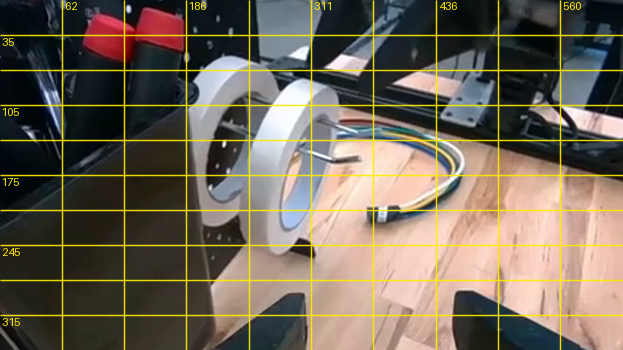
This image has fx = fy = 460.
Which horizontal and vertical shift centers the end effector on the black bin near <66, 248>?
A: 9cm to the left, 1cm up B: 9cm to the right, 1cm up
A
